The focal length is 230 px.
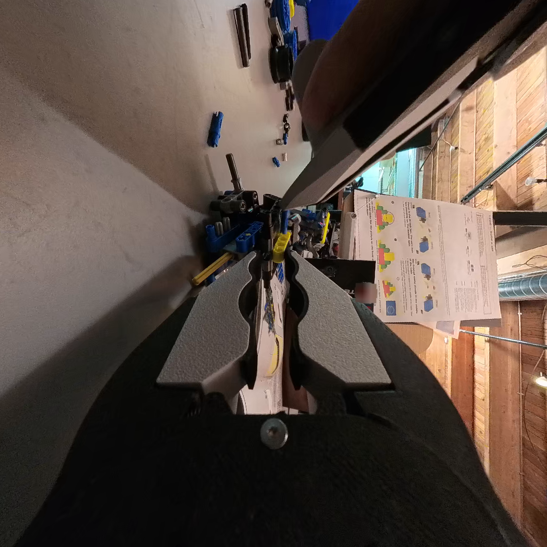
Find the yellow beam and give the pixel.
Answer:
[281, 242]

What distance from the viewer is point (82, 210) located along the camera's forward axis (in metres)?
0.079

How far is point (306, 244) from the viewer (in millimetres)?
368

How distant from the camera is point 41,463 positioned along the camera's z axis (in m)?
0.072

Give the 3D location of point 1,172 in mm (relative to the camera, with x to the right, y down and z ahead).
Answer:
(-71, -26, 60)

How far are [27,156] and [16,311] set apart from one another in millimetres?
44

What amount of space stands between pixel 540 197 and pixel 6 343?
516.0 cm

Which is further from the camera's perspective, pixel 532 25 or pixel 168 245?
pixel 168 245

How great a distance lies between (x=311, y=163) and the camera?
115mm

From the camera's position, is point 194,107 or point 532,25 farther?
point 194,107

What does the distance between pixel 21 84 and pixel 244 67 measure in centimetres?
17.9

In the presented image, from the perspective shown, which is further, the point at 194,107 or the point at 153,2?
the point at 194,107

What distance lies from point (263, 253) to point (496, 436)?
529.2 cm

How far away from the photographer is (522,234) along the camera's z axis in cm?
269.1

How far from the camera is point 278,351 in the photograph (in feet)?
0.961

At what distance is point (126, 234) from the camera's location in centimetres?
9.6

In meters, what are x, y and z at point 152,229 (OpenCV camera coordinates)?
(-0.057, -0.021, 0.109)

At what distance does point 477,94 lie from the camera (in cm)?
485.7
